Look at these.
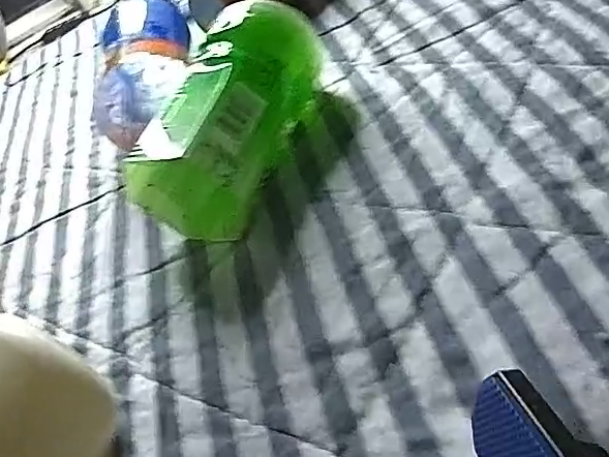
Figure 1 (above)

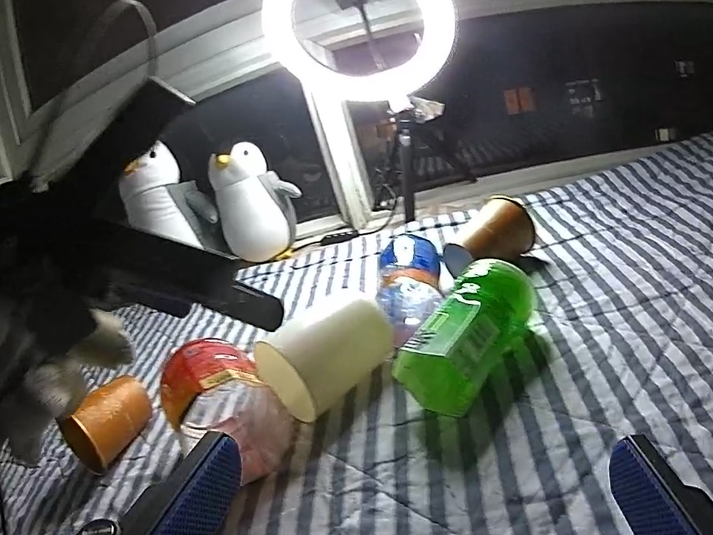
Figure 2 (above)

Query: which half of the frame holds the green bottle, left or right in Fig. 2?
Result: right
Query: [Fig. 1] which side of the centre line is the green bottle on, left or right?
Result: left
